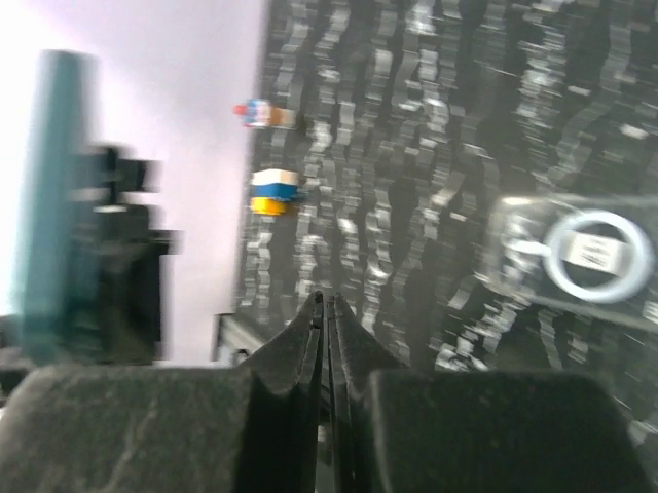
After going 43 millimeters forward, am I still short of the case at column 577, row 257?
yep
